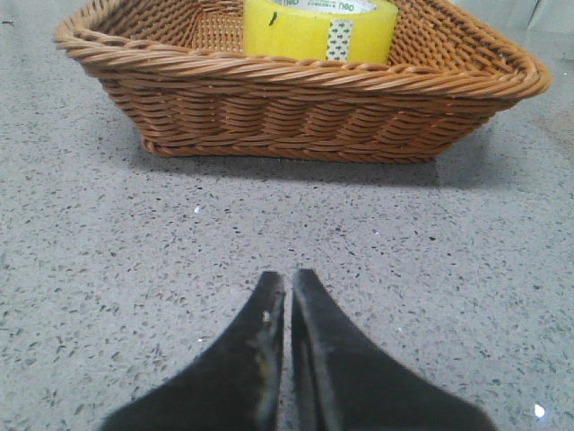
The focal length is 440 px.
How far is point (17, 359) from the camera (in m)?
0.144
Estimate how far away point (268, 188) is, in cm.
23.4
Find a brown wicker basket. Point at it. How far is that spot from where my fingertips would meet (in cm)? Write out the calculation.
Where the fingertips would meet: pixel (286, 323), depth ≈ 11.6 cm
Brown wicker basket: pixel (166, 58), depth ≈ 18.7 cm
Ahead = object depth − fingertip depth = 18.7 − 11.6 = 7.1 cm
Right of the fingertips ≈ -5.1 cm
Down from the fingertips ≈ -9.1 cm
Straight-line distance = √(ahead² + right² + down²) = √(7.1² + (-5.1)² + (-9.1)²) = 12.6 cm
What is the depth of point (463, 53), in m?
0.287
